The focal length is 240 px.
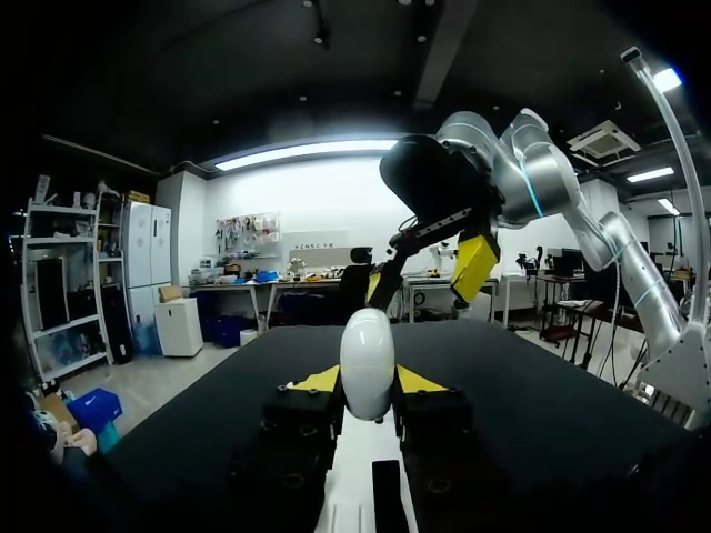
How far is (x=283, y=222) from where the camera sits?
3.115m

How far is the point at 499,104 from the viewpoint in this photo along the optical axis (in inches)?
91.39

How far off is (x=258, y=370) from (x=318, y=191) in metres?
3.122

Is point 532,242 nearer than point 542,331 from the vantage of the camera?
No

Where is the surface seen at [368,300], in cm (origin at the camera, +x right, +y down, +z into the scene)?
(-0.3, 1.9, 21.8)

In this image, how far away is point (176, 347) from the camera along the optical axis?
181.8 centimetres

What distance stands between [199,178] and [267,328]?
279.2 cm

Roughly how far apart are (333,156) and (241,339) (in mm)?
2796

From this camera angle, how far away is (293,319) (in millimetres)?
2593

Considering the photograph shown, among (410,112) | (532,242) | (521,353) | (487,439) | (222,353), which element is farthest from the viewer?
(532,242)

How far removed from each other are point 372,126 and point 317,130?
0.754 m

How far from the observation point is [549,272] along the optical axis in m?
2.388

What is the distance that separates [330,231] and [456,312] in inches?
78.68

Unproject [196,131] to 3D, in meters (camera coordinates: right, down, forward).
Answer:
(-2.820, -2.377, 2.379)

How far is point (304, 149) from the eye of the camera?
102.35 inches

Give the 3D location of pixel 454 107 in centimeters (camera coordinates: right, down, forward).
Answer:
(119.2, -248.1, 254.2)

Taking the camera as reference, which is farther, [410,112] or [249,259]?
[249,259]

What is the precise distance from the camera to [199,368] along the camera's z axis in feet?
5.664

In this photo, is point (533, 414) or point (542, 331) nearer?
point (533, 414)

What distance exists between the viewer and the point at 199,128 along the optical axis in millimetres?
2345

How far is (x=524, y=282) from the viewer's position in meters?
3.176

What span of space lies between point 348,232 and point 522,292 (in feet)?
9.389

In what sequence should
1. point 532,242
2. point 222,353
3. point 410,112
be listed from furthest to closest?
point 532,242 > point 410,112 > point 222,353
